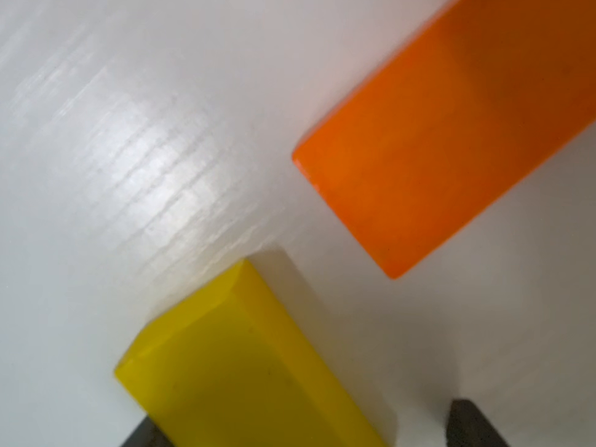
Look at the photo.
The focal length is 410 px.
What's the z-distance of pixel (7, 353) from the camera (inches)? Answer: Around 3.7 inches.
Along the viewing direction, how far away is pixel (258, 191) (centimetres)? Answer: It's 8.1 centimetres away.
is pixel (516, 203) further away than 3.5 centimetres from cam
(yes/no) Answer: yes
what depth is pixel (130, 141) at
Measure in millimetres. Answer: It's roughly 78 millimetres from the lens.
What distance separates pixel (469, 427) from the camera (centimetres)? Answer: 8.9 centimetres from the camera.
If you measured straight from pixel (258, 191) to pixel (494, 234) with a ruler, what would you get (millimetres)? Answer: About 50 millimetres, straight-line.
